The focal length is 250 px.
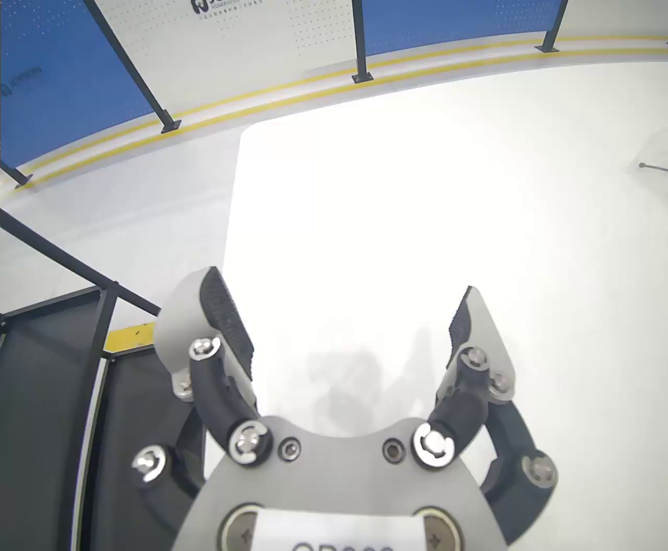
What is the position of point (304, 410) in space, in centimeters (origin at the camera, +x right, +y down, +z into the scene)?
(-2.5, 9.7, 17.7)

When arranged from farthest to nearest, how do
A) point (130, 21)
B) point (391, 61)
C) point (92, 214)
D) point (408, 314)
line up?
point (391, 61) → point (92, 214) → point (130, 21) → point (408, 314)

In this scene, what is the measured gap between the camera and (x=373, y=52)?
144.0 cm

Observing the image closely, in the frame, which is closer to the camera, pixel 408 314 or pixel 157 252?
pixel 408 314

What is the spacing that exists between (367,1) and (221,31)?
2.575ft

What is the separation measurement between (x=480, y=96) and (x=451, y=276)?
318mm

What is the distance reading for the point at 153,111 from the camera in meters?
1.405

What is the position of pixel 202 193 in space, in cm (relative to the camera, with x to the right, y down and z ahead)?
(-74.3, -44.6, 132.6)

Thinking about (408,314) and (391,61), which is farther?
(391,61)

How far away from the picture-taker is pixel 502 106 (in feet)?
1.092

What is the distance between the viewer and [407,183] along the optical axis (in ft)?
0.923

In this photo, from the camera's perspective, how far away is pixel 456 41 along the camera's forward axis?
1.471m

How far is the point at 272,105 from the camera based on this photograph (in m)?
1.532

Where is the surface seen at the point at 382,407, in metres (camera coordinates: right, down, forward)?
(0.030, 0.092, 0.171)

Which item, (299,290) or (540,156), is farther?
(540,156)

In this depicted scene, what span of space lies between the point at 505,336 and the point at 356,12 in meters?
1.823

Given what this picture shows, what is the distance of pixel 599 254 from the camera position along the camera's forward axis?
0.663 feet

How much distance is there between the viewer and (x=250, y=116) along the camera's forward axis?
1.558 metres

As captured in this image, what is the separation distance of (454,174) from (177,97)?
1.813 metres

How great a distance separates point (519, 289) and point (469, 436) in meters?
0.178

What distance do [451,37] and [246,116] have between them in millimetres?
1376

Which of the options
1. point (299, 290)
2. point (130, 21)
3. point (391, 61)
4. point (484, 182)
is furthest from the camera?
point (391, 61)

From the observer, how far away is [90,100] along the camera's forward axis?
4.045 feet
